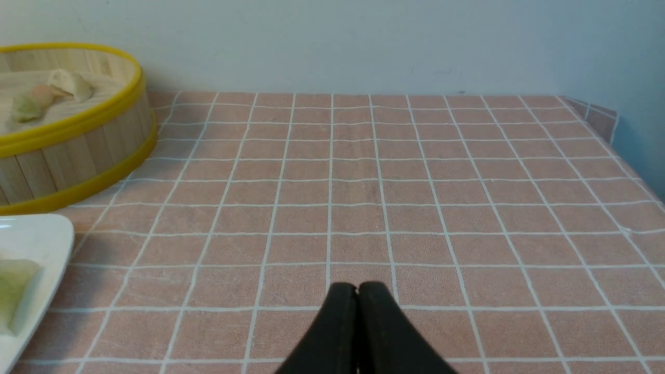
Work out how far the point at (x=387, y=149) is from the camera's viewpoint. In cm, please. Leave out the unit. 48.1
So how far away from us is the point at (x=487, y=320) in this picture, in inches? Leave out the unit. 12.0
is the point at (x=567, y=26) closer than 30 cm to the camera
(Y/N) N
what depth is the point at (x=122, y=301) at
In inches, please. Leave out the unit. 12.2
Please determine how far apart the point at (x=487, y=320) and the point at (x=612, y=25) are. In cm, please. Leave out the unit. 43.1
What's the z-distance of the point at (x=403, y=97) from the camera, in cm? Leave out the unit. 58.1
